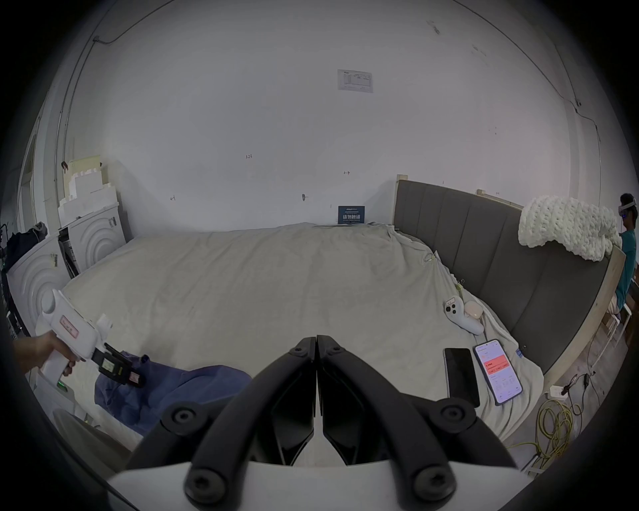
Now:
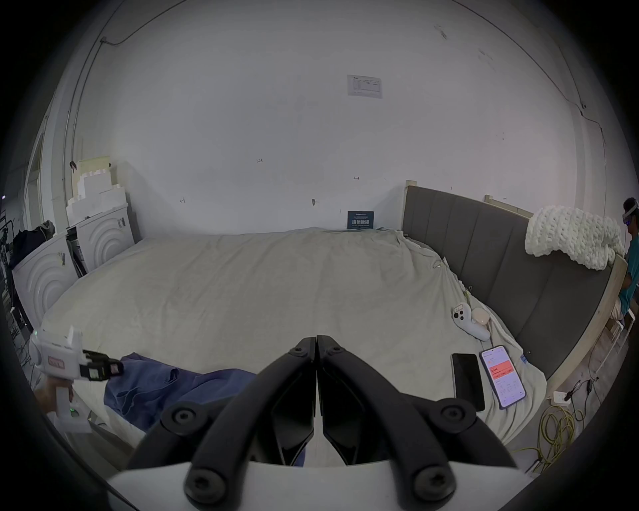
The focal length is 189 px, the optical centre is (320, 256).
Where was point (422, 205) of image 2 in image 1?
[413, 199]
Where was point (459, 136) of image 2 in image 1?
[451, 131]
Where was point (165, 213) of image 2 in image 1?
[155, 211]
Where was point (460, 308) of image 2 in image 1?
[452, 301]
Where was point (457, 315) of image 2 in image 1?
[449, 309]
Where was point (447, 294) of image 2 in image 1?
[438, 288]
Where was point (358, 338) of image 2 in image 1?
[347, 333]
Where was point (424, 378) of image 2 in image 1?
[416, 373]
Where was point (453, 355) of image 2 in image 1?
[446, 350]
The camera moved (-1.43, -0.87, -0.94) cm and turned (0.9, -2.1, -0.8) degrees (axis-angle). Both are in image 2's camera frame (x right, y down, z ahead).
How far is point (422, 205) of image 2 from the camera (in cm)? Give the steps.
Same point in image 1: (413, 199)
Lens distortion: too large to triangulate
Estimated depth ≈ 87.0 cm
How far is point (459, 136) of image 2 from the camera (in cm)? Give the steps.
Same point in image 1: (451, 131)
Lens distortion: too large to triangulate
Estimated depth ≈ 96.2 cm
